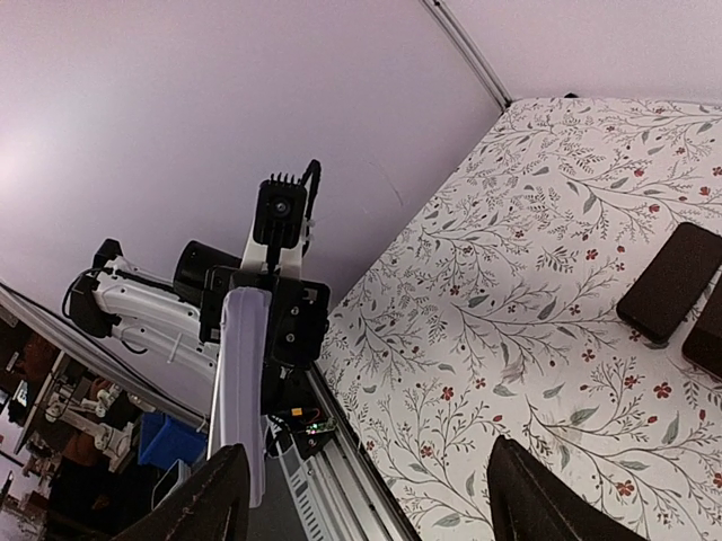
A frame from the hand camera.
| camera-nearest of pixel (255, 445) and pixel (562, 411) | pixel (255, 445) |
| foreground pick, pixel (94, 513) vs pixel (47, 321) | pixel (47, 321) |
| pixel (222, 185) distance from lens | 66.4 cm |
| pixel (222, 185) distance from pixel (403, 241) | 35.5 cm |
| pixel (403, 241) depth (from camera) | 73.1 cm |
| pixel (251, 121) camera depth | 64.8 cm |
